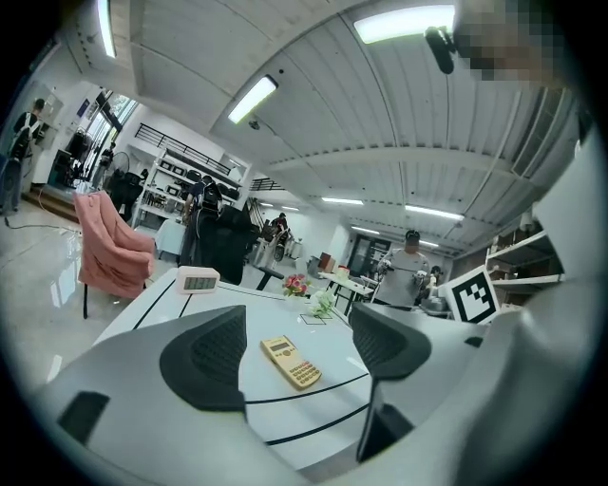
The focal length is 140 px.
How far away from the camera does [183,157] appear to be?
2.142m

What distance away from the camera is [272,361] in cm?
26.3

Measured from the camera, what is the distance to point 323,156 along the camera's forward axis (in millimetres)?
2667

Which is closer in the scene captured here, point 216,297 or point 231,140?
point 216,297

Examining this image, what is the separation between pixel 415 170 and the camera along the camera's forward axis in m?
2.020

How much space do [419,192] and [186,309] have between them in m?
3.829

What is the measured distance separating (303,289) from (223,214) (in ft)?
2.623

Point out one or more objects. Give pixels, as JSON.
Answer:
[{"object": "person", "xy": [410, 276]}]

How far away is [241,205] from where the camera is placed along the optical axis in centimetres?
347.0

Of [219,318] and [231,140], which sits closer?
[219,318]

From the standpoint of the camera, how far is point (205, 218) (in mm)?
876

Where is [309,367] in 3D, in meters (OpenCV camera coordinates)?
(0.017, 0.292, 0.259)

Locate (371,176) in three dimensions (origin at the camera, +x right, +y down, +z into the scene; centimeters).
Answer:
(152.4, -137.3, 279.1)

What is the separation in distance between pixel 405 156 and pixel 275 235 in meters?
3.289

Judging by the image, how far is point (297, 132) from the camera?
89.99 inches

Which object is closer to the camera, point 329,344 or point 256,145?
point 329,344

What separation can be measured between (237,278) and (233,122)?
308.5cm

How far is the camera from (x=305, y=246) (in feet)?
17.202
